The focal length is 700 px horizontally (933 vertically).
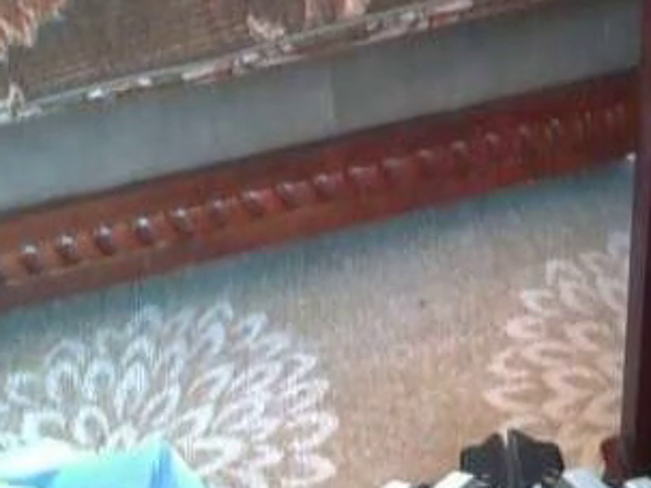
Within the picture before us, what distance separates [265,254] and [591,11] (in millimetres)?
483

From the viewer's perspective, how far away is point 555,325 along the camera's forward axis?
76.7 centimetres

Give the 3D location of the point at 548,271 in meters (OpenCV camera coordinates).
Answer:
(0.275, 0.025, 0.831)

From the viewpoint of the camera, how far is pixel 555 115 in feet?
2.641

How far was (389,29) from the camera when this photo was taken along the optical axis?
665mm

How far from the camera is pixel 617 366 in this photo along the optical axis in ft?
2.300

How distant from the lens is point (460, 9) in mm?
660

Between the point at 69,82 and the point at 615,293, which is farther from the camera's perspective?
the point at 615,293

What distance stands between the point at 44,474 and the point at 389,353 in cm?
45.3

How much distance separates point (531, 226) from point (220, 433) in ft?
1.417

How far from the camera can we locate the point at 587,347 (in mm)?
731

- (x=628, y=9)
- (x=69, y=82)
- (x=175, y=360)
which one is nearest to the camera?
(x=69, y=82)

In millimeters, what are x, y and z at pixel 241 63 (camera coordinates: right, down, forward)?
(-74, -126, 674)

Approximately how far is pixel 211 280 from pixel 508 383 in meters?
0.415

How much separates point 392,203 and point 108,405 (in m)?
0.356

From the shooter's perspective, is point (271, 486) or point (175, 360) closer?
point (271, 486)

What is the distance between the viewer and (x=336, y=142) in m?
0.804

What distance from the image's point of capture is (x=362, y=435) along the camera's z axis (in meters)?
0.724

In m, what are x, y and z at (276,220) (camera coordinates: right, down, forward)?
(-0.052, -0.021, 0.819)

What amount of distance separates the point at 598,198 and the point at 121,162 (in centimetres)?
59.3

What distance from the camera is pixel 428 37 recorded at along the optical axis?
76.0cm

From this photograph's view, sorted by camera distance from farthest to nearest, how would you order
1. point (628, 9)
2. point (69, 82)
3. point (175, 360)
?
point (175, 360), point (628, 9), point (69, 82)
